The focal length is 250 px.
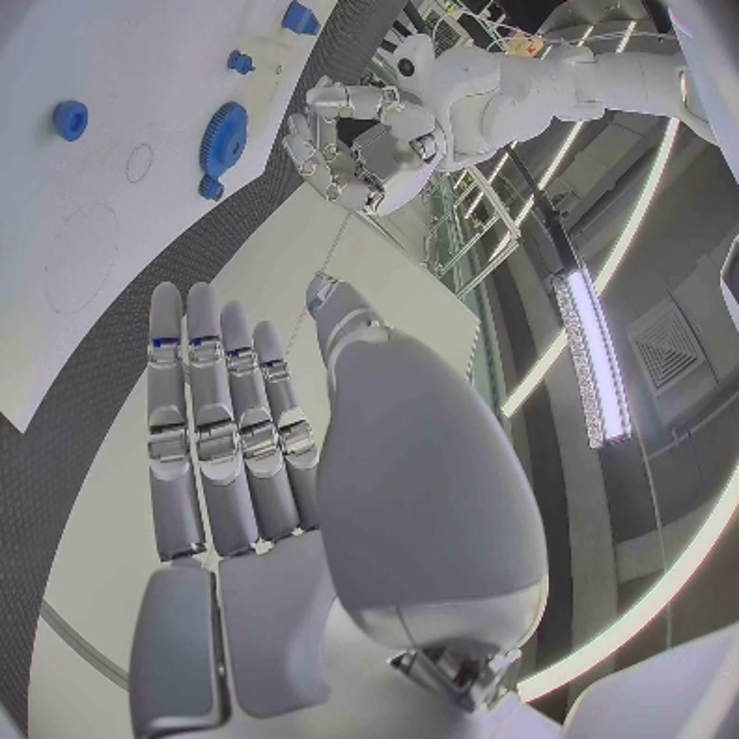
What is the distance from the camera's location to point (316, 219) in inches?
39.61

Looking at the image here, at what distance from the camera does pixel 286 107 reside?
26.2 centimetres

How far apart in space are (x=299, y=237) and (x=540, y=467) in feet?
6.546

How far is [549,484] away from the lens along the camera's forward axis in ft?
4.961

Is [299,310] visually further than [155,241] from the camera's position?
Yes

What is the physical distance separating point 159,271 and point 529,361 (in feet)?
7.813

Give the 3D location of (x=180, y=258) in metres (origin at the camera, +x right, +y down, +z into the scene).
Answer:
(-0.221, -0.108, 0.234)

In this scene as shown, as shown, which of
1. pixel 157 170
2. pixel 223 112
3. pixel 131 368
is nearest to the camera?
pixel 157 170

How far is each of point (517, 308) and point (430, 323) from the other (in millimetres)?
1528

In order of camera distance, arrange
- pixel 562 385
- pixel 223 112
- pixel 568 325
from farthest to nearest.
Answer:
1. pixel 562 385
2. pixel 568 325
3. pixel 223 112

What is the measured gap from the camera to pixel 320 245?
3.328 ft

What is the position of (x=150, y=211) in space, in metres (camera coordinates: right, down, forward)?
(-0.178, -0.107, 0.142)

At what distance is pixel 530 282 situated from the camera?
7.065 feet

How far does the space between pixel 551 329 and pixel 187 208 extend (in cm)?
242.6

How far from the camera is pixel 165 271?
0.214 metres

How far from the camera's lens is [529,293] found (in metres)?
2.143

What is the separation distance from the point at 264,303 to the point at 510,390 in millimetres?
2007

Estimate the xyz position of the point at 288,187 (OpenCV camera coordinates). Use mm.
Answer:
(-194, -364, 542)

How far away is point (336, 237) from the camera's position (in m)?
1.041

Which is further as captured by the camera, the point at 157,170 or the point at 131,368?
the point at 131,368

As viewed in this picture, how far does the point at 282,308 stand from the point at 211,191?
2.534 ft

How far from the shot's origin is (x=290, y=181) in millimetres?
530

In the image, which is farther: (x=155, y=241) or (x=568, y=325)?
(x=568, y=325)
